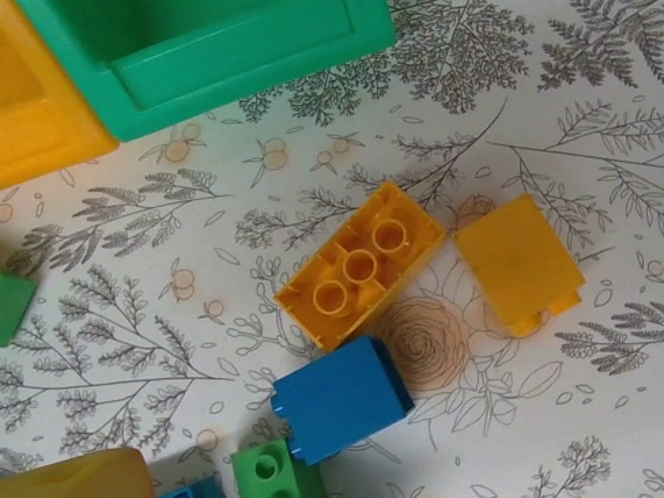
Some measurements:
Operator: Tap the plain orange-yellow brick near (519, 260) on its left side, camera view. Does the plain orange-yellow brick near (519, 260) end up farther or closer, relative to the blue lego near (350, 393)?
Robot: Farther.
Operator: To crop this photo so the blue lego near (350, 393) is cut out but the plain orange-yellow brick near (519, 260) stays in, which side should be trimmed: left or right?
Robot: Left.
